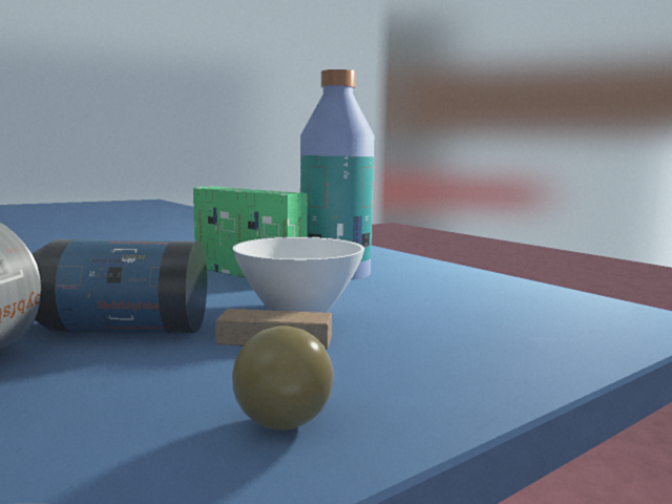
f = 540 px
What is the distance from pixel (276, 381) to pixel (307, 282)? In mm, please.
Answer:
139
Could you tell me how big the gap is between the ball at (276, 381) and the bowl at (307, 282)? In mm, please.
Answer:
96
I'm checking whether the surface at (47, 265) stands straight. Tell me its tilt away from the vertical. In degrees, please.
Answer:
38
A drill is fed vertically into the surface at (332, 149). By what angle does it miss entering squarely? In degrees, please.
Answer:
90
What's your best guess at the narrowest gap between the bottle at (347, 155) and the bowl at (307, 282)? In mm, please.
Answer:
55
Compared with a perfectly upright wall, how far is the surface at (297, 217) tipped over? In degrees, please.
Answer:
0
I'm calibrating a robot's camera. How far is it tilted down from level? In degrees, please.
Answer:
10
